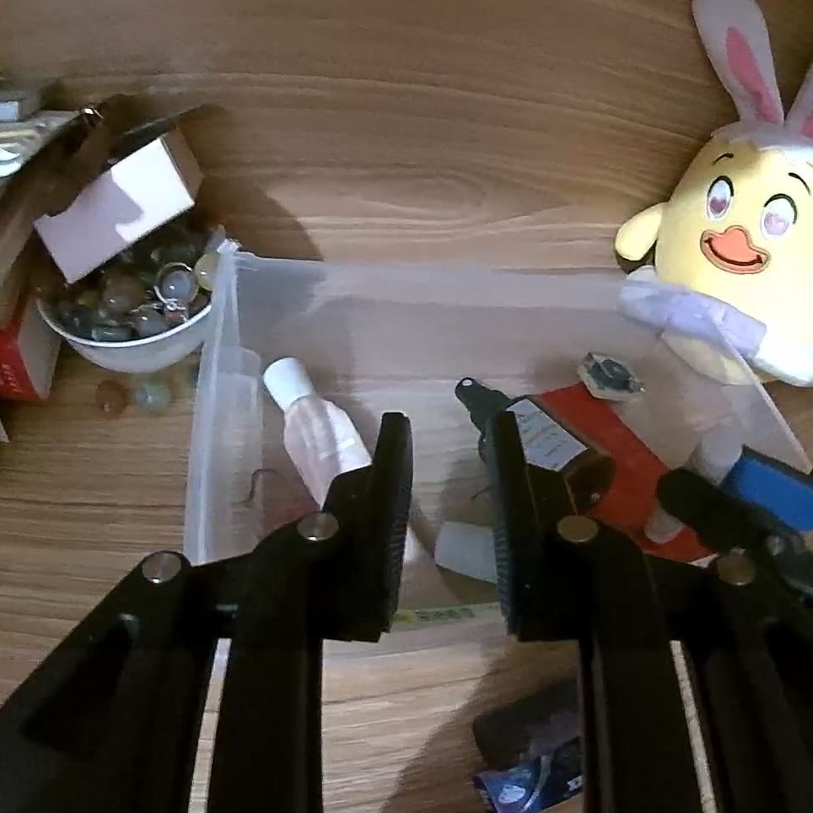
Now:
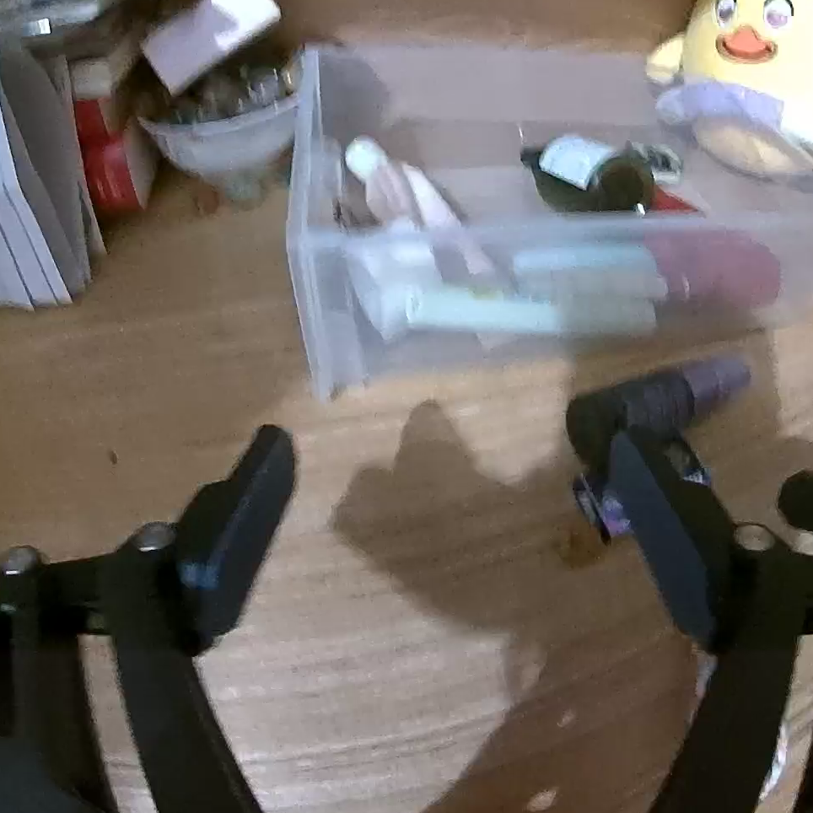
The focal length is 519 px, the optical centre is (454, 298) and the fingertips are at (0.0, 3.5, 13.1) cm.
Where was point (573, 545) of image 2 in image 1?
out of view
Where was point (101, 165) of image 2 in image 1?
out of view
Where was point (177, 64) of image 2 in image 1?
[73, 255]
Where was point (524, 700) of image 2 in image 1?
out of view
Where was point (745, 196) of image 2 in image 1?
[701, 409]
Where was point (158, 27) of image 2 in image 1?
[58, 194]
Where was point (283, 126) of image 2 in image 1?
[195, 336]
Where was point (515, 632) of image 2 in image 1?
out of view
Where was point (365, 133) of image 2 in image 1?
[289, 354]
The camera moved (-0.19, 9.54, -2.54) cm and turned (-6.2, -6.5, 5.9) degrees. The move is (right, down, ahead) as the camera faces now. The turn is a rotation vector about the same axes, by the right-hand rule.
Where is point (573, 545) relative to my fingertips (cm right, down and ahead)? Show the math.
Same point in image 1: out of view, so can't triangulate
Depth by eye ≈ 15.4 cm
Right of the camera ≈ 4.0 cm
Down from the camera ≈ 8.1 cm
Offset = (right, down, depth) − fingertips = (4.0, 8.1, 15.4) − (0.0, 3.5, 13.1) = (4.0, 4.6, 2.3) cm
Is that point where the fingertips would close? no
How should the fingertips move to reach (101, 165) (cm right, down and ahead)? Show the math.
Same point in image 1: out of view, so can't triangulate
Depth by eye ≈ 21.5 cm
Right of the camera ≈ -18.1 cm
Down from the camera ≈ -6.8 cm
Offset = (right, down, depth) − fingertips = (-18.1, -6.8, 21.5) − (0.0, 3.5, 13.1) = (-18.1, -10.3, 8.4) cm
Is that point where the fingertips would close? no
